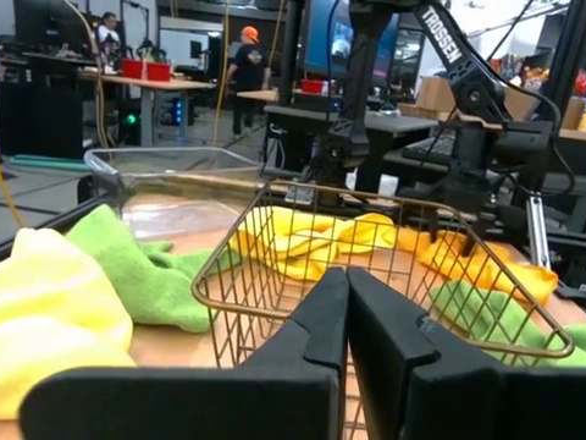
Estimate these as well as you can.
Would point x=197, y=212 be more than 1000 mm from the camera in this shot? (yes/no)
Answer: no
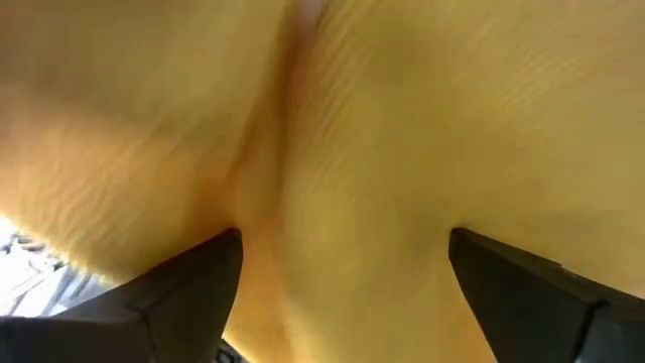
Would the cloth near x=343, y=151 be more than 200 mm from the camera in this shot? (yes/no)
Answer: no
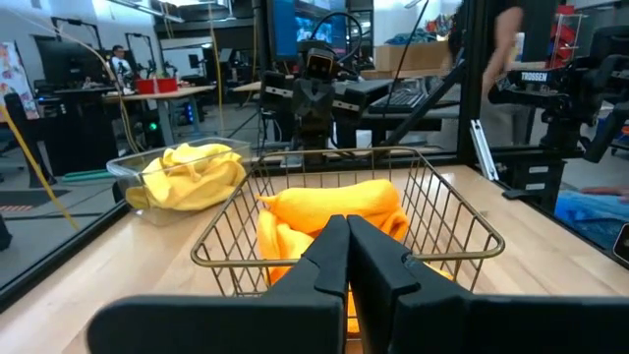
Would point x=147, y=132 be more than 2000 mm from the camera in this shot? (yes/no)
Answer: yes
